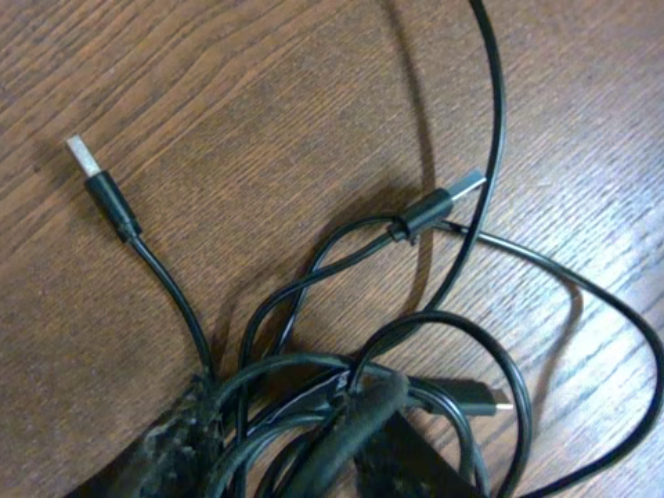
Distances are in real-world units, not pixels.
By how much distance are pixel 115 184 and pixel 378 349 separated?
0.340 feet

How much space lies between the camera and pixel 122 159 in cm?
14.5

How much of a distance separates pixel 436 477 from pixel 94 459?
5.05 inches

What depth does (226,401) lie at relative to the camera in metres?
0.143

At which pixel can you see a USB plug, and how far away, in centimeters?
(86, 152), 13.9 centimeters

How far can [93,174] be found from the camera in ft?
0.447

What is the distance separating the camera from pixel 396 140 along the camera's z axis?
16.2 cm

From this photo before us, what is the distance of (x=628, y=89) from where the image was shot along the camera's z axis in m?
0.179

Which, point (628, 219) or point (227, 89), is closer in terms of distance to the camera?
point (227, 89)

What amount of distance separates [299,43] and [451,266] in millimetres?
95

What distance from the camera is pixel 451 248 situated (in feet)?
0.540

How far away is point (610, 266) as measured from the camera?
175mm

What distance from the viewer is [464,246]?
162mm

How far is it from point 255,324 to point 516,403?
0.315 ft

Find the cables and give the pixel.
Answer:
[422, 215]

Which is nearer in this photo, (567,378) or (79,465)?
(79,465)

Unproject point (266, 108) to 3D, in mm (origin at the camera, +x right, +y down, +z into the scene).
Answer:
(-23, -49, 154)

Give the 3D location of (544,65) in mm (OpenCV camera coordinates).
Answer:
(78, -68, 173)
